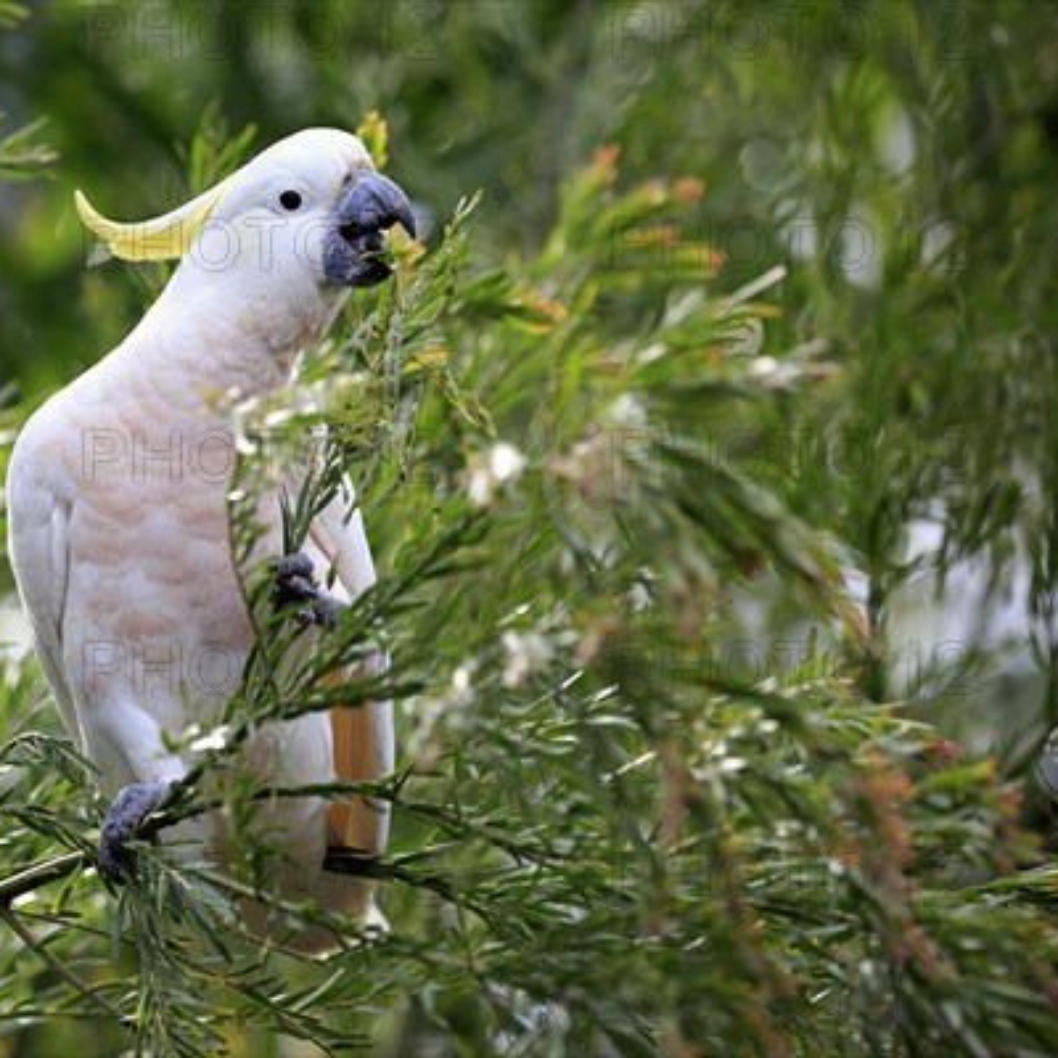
Let me know the depth of the surface at 958,411.
Answer:
The surface at 958,411 is at a depth of 195 cm.
need distance the surface at 958,411 to the white cockatoo at 173,519
Answer:
The Euclidean distance from the surface at 958,411 to the white cockatoo at 173,519 measures 69 cm.
Which one is more in the foreground, the white cockatoo at 173,519 or the surface at 842,279?
Answer:
Between the white cockatoo at 173,519 and the surface at 842,279, the lens is nearest to the white cockatoo at 173,519.
is the surface at 133,498 further away than 68 cm from cam
Answer yes or no.
Answer:
Yes.
What depth does the camera see the surface at 834,271 at?
Answer:
The surface at 834,271 sits 205 cm from the camera.
